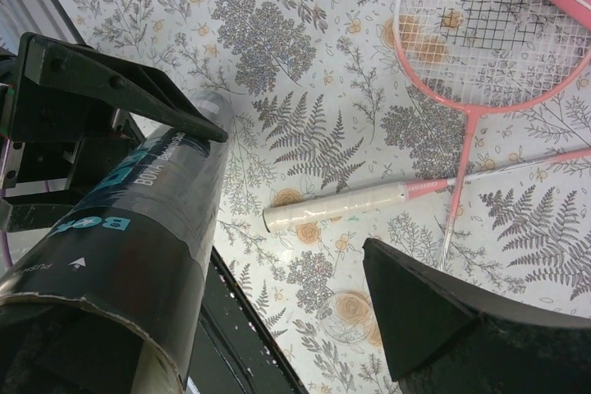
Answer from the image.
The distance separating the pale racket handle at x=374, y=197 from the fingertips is 27.8 cm.
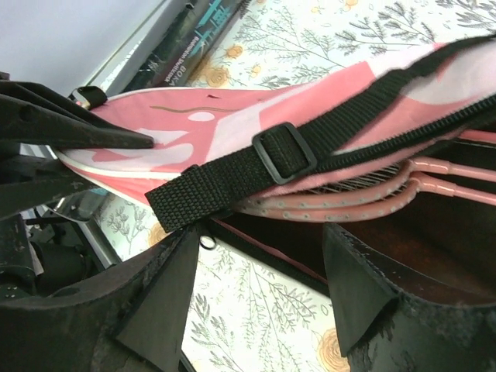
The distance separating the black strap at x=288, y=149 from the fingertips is 3.9 cm.
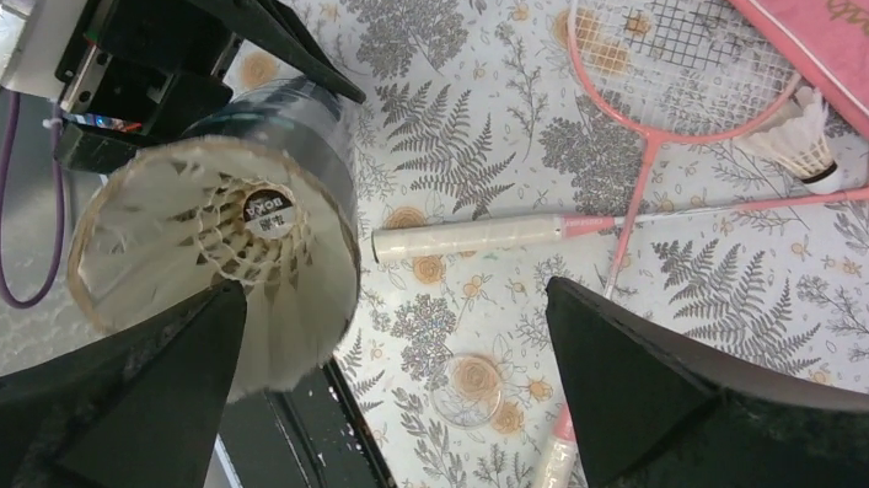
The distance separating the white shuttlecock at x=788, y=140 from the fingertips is 40.9 cm.
